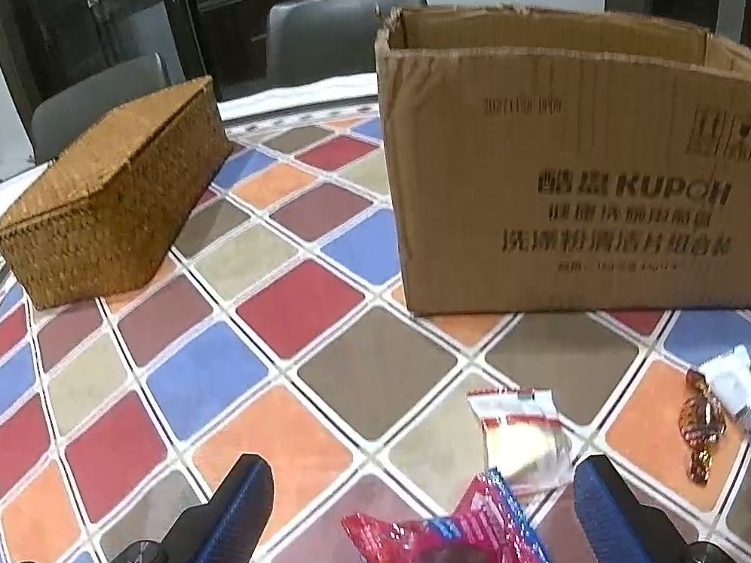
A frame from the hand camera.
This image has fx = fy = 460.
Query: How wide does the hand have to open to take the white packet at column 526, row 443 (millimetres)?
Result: 37 millimetres.
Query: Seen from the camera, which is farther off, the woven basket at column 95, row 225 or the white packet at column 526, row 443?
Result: The woven basket.
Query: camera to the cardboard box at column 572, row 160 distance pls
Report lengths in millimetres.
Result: 185 millimetres.
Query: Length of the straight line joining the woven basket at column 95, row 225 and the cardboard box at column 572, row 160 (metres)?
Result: 0.318 metres.
